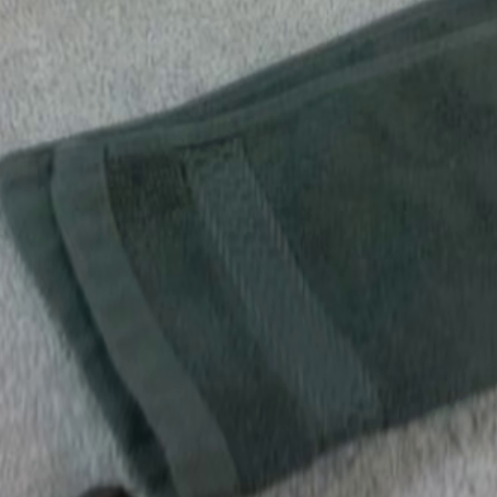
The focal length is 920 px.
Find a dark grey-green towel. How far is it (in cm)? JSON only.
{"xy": [285, 265], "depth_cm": 30.5}
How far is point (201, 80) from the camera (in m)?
0.322
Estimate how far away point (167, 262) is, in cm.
29.3
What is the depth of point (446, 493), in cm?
29.8
